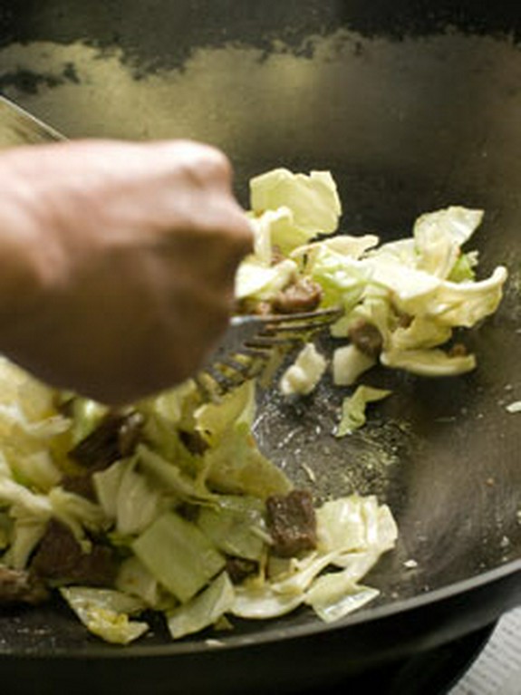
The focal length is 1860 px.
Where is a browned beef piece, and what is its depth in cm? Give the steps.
Position in the image: (72, 559)
Opposite edges: (38, 547), (115, 574)
Apparent size = sqrt((115 - 38)**2 + (574 - 547)**2) = 82 px
True size ~ 3.4 cm
Distance = focal length * true size / apparent size = 1860 * 3.4 / 82 = 77.1 cm
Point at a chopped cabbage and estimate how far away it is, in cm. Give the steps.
Position in the image: (300, 203)
Opposite edges: (250, 187), (337, 219)
Apparent size = sqrt((337 - 250)**2 + (219 - 187)**2) = 93 px
True size ~ 4.4 cm
Distance = focal length * true size / apparent size = 1860 * 4.4 / 93 = 88.0 cm
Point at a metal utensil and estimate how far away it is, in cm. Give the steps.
Position in the image: (257, 346)
Opposite edges: (196, 381), (337, 308)
Apparent size = sqrt((337 - 196)**2 + (381 - 308)**2) = 159 px
True size ~ 6.4 cm
Distance = focal length * true size / apparent size = 1860 * 6.4 / 159 = 74.9 cm
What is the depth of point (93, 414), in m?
0.789
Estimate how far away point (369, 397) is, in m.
0.889
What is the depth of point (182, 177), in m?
0.572
